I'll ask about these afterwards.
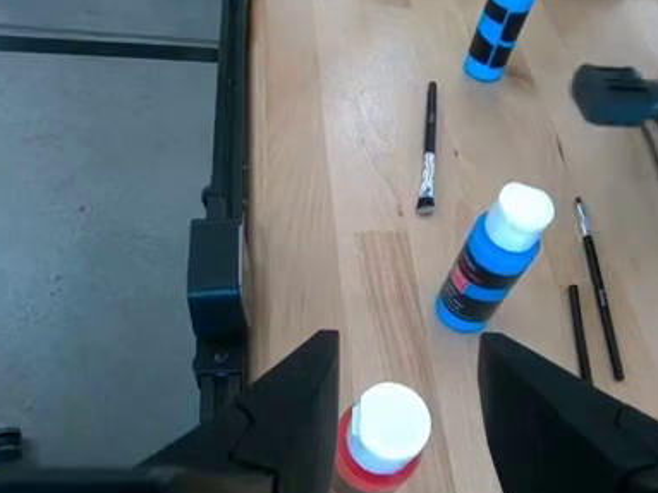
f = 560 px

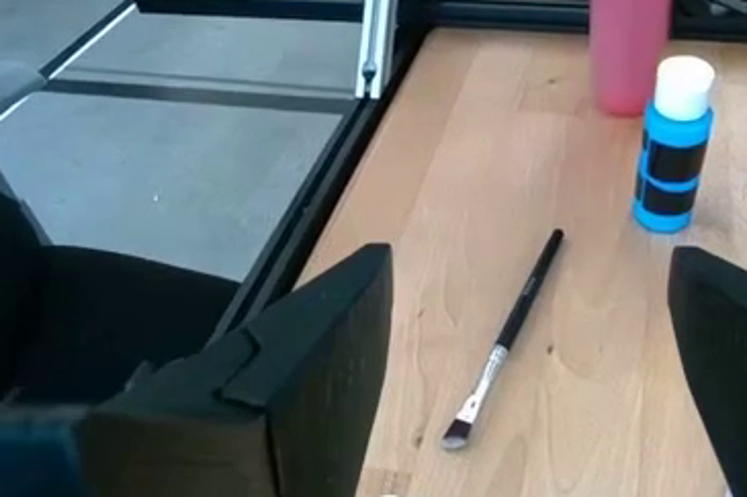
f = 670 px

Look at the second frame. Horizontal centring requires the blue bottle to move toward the left.
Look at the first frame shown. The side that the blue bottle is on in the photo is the right.
